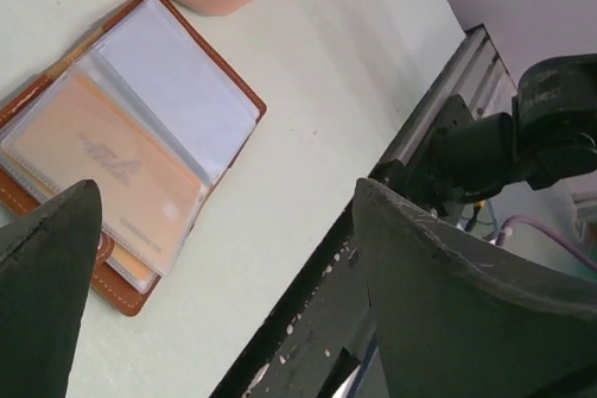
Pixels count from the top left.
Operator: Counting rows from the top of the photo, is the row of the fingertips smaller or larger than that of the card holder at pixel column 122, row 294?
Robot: smaller
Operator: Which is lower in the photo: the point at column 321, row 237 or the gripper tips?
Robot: the point at column 321, row 237
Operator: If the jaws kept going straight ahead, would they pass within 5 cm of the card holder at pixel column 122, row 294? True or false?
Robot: false
